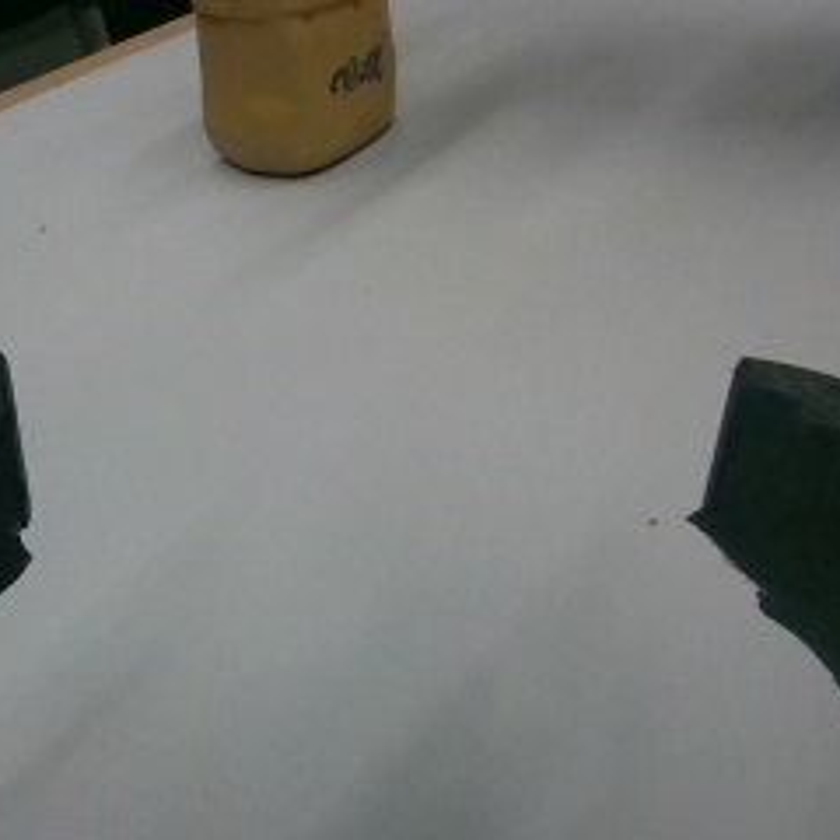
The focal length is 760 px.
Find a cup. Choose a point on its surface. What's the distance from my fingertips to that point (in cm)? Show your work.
Where the fingertips would meet: pixel (379, 433), depth ≈ 11.2 cm
Cup: pixel (295, 82), depth ≈ 28.3 cm
Ahead = object depth - fingertip depth = 28.3 - 11.2 = 17.1 cm
Right of the fingertips ≈ -1.6 cm
Down from the fingertips ≈ -12.8 cm
Distance = √(ahead² + right² + down²) = √(17.1² + (-1.6)² + (-12.8)²) = 21.4 cm
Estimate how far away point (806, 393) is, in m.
0.079
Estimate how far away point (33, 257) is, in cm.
29.2
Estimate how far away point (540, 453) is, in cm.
18.5
